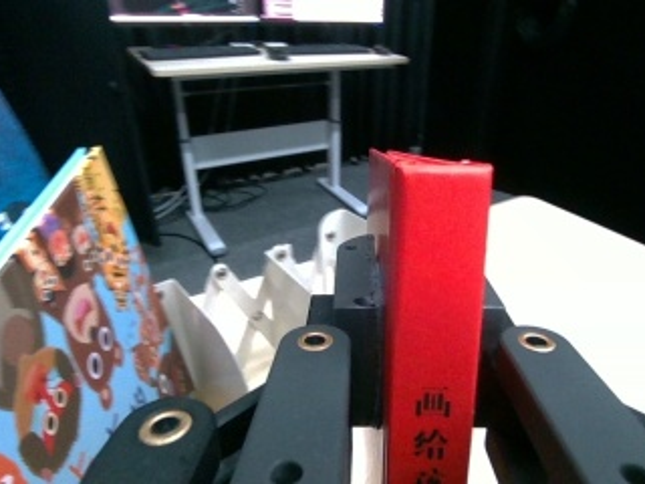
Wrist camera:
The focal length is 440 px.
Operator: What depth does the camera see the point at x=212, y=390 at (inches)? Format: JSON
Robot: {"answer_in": 12.9}
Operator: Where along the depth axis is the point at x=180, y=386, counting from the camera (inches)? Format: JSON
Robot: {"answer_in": 12.5}
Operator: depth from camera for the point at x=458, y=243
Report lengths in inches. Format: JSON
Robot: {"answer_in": 2.4}
